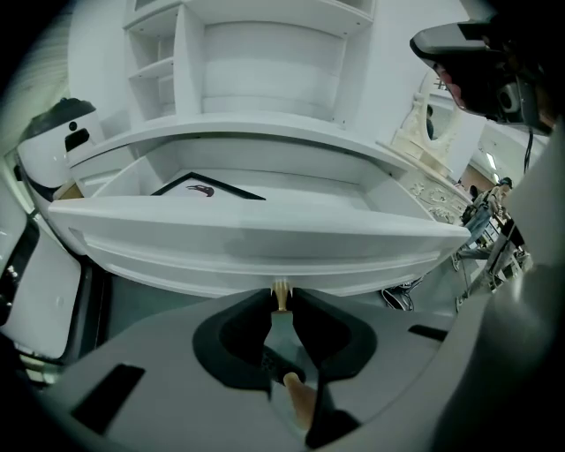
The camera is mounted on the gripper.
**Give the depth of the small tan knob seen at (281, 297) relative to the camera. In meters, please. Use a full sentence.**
From where the picture was taken, the small tan knob seen at (281, 297) is about 0.098 m away.

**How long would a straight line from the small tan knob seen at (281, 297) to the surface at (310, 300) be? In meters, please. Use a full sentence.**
The distance of the small tan knob seen at (281, 297) from the surface at (310, 300) is about 0.031 m.

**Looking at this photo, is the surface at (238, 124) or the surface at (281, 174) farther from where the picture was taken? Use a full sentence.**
Of the two, the surface at (238, 124) and the surface at (281, 174), the farther is the surface at (281, 174).

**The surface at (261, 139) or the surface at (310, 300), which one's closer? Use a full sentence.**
In the depth comparison of the surface at (310, 300) and the surface at (261, 139), the closer one is the surface at (310, 300).

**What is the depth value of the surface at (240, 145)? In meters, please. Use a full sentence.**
The distance between the camera and the surface at (240, 145) comes out to 0.293 m.

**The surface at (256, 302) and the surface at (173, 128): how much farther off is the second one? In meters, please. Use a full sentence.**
The additional distance from the camera to the surface at (173, 128), beyond the surface at (256, 302), is 0.076 m.

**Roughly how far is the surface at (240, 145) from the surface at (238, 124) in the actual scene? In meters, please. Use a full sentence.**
distance from the surface at (240, 145) to the surface at (238, 124) is roughly 0.138 m

